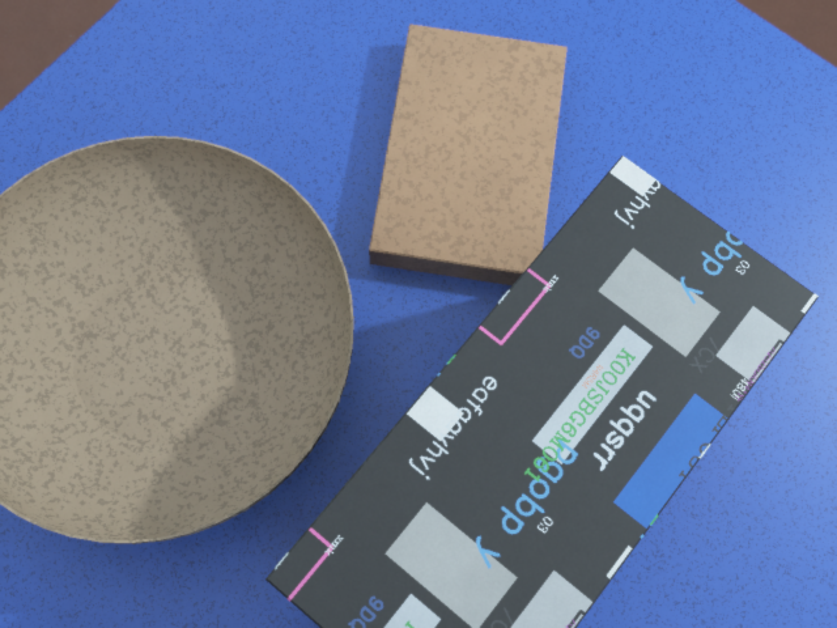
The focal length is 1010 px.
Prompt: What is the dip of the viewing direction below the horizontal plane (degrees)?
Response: 72

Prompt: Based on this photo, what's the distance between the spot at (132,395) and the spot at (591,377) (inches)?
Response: 9.7

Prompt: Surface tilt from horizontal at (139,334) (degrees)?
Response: 0

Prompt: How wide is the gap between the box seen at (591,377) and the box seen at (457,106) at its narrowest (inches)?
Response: 0.3

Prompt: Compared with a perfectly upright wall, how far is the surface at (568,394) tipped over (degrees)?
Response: 90

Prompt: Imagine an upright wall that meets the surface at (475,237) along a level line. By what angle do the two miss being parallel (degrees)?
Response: 90

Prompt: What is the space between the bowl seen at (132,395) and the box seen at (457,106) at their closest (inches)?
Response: 1.0

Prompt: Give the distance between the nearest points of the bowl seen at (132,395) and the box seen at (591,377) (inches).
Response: 1.3

